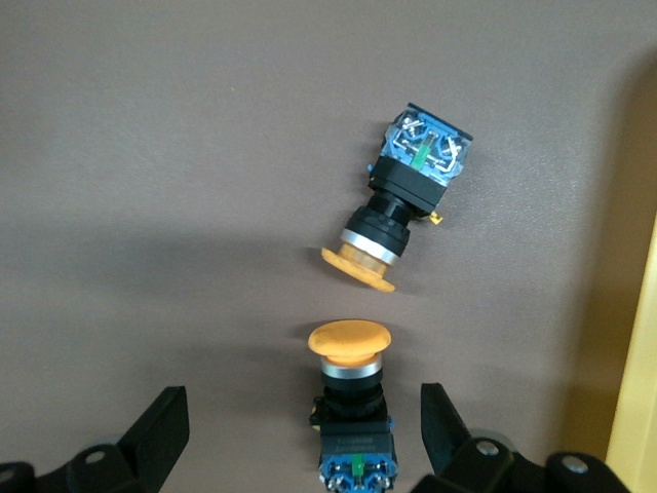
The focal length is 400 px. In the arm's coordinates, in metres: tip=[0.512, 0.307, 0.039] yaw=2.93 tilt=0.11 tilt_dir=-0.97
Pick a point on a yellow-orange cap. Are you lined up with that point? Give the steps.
Yellow-orange cap: pixel (350, 343)
Going straight down, the gripper lands at: (316, 358)
Offset right in the image ≈ 0.019 m
Offset up in the image ≈ 0.016 m
Image right, in the arm's axes = (cos(yaw), sin(yaw)) = (cos(2.93), sin(2.93)) = (-0.978, 0.210)
Image up, in the arm's axes = (-sin(yaw), cos(yaw)) = (-0.210, -0.978)
Move = offset right · image right + offset up · image up = 0.019 · (-0.978, 0.210) + 0.016 · (-0.210, -0.978) = (-0.022, -0.012) m
Target = tip + move = (0.512, 0.307) + (-0.022, -0.012) = (0.490, 0.295) m
Distance to move = √((-0.022)² + (-0.012)²) = 0.025 m
Lined up (within 0.02 m)? 0.025 ≥ 0.02, so no
